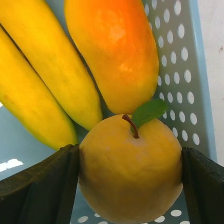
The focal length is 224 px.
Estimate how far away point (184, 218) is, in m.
0.173
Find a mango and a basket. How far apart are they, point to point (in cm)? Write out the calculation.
Mango: at (116, 51), depth ≈ 15.6 cm
Basket: at (180, 67), depth ≈ 15.5 cm
Offset across the image ≈ 4.6 cm
Depth offset = 15.6 - 15.5 = 0.1 cm
Straight-line distance = sqrt(offset across the image^2 + depth offset^2) = sqrt(4.6^2 + 0.1^2) = 4.6 cm
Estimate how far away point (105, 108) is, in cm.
18.9
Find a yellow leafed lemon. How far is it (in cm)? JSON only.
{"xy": [130, 174], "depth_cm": 12.4}
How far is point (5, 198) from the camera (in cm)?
6.2
